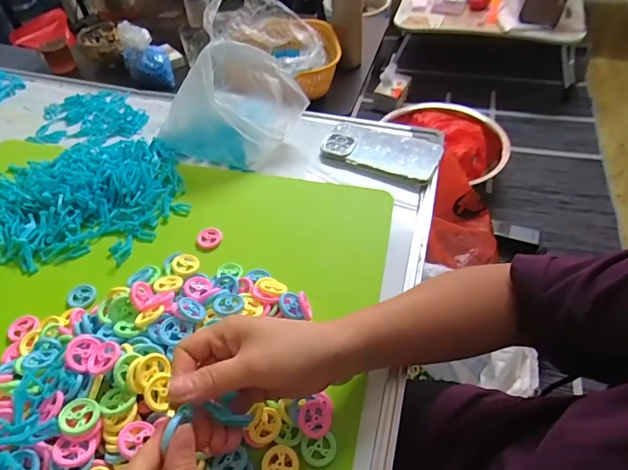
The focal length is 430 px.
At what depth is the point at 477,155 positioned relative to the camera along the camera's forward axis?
3.823ft

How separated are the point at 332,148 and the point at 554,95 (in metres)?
1.113

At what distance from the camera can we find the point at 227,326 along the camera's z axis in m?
0.330

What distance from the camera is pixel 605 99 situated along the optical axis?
1371mm

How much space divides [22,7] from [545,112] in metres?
1.641

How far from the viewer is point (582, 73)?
56.51 inches

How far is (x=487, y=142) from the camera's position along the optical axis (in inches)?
46.16

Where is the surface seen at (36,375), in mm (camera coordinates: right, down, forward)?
(-243, 123, 380)

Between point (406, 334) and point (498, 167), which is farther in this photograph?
point (498, 167)

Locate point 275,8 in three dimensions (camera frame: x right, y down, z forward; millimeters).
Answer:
(-77, -454, 869)

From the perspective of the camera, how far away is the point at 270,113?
65.4 cm

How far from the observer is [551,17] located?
1.359 meters

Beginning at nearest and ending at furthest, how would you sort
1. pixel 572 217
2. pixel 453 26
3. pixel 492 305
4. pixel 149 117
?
pixel 492 305, pixel 149 117, pixel 572 217, pixel 453 26

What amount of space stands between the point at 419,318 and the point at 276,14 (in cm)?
74.7

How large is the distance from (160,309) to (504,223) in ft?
3.028

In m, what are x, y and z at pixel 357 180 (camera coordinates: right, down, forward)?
(0.060, -0.075, 0.593)

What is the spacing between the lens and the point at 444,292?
0.402 m

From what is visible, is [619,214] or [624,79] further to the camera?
[624,79]

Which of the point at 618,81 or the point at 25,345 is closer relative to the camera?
the point at 25,345

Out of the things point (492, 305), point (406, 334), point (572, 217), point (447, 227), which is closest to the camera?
point (406, 334)

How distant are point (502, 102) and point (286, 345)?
50.83 inches

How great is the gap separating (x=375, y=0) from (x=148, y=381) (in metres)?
1.449

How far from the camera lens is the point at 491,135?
3.843ft
